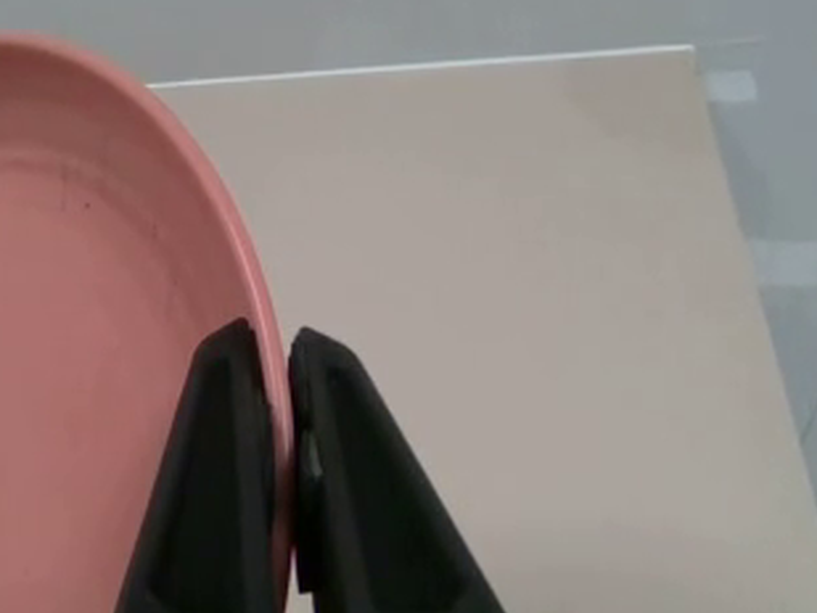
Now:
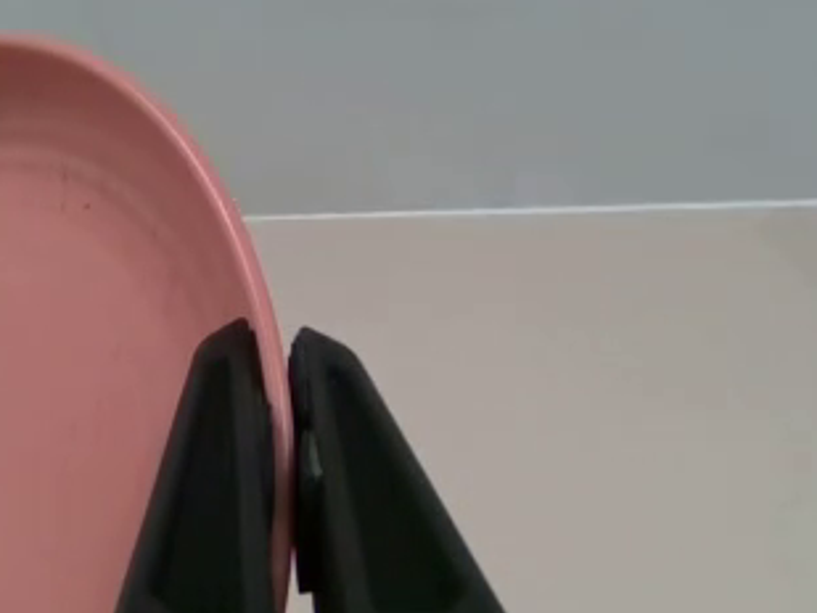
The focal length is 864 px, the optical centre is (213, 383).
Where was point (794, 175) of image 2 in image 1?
[579, 27]
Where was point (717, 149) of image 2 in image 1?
[508, 2]
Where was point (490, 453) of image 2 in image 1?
[287, 315]
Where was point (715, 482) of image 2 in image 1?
[497, 325]
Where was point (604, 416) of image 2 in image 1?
[396, 270]
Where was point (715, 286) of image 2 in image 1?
[504, 139]
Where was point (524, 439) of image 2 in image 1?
[321, 299]
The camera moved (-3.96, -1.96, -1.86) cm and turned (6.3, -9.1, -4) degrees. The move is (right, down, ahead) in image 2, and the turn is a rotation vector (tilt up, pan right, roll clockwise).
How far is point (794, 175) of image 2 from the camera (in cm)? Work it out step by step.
In image 1: (579, 27)
Lens distortion: too large to triangulate
Depth by eye ≈ 61.1 cm
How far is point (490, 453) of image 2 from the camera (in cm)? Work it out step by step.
In image 1: (287, 315)
Lens distortion: small
Corrected for the turn = (287, 315) rotated by (-6.3, 9.1, 4) degrees = (429, 420)
Parallax in x = 429 - 490 = -61 px
Pixels from centre = 429 - 213 = 216 px
Depth = (focal length · move right - pixels from centre · move ahead) / parallax = (864 · (-3.96) - 216 · (-1.86)) / (-61) = (-3421.44 - (-401.76)) / (-61) = -3019.68 / (-61) = 49.5 cm
